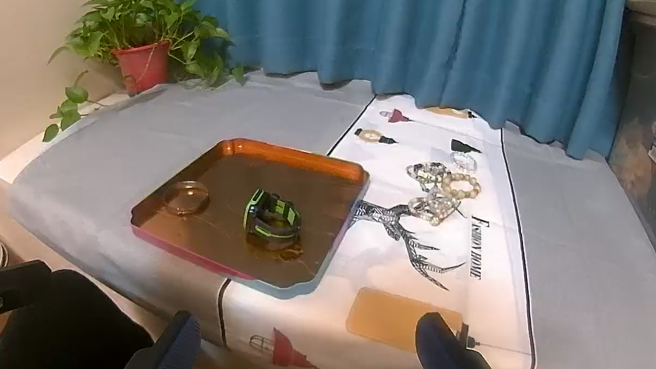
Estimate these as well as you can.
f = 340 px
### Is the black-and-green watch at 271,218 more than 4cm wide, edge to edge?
Yes

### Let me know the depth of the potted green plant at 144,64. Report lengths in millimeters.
The camera is 693mm from the potted green plant at 144,64.

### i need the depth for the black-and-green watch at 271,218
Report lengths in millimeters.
393mm from the camera.

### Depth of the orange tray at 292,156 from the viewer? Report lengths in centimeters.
Roughly 52.3cm.

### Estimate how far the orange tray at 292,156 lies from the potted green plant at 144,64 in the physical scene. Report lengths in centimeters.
About 50.0cm.

